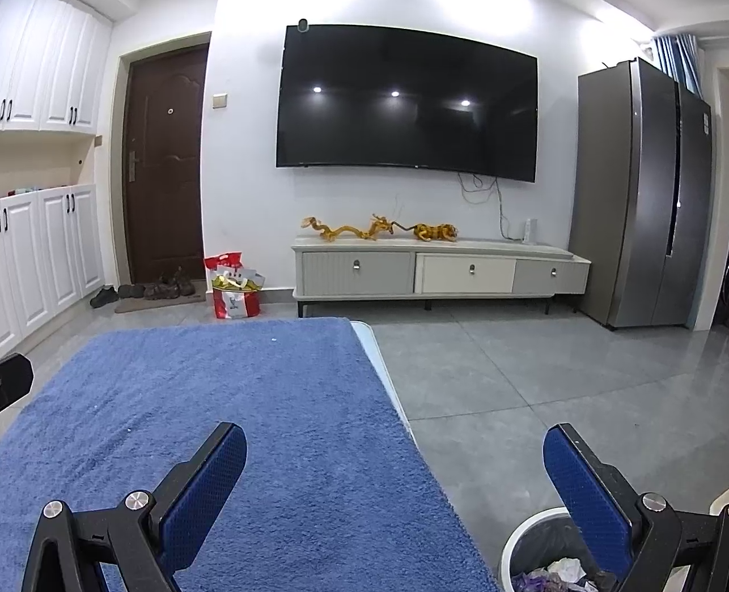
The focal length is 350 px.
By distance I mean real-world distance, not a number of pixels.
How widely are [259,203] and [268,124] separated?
48.2cm

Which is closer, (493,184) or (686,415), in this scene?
(686,415)

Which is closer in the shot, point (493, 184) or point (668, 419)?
point (668, 419)

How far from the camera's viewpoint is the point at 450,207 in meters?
2.049

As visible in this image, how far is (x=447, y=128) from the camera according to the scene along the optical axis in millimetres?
1845

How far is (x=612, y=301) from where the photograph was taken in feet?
5.702

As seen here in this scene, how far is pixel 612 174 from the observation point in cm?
165.6

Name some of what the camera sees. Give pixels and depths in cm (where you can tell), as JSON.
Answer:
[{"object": "blue-covered table", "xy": [251, 448]}, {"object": "red bag", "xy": [234, 290], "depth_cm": 188.3}, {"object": "TV cabinet", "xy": [439, 273], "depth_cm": 187.7}, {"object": "fridge", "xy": [643, 194], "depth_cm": 146.9}, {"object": "white trash bin", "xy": [524, 548], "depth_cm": 39.5}]

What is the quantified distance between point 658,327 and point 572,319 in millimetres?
742

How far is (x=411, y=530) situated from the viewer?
227 millimetres

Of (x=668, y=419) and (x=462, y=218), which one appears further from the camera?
(x=462, y=218)

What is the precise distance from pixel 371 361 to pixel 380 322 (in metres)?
1.355

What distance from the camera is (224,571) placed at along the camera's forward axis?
0.184 m

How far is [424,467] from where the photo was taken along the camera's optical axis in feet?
0.963

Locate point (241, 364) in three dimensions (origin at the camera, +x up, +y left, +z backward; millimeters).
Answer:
(-97, 181, -484)

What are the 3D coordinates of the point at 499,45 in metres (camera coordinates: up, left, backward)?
(1.682, -0.828, -1.736)

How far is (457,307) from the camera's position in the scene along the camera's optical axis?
207.4cm

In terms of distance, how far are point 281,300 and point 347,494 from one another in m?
1.929
